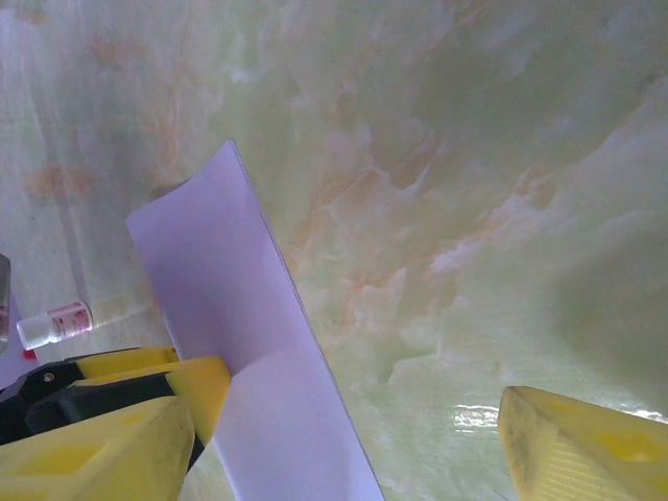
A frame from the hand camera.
Between the spot at (576,296) and the spot at (193,138), the greater distance from the camera belongs to the spot at (193,138).
From the spot at (557,147) to the spot at (576,296) it is 3.7 cm.
Of the spot at (365,25) and the spot at (557,147), the shallower in depth is the spot at (557,147).
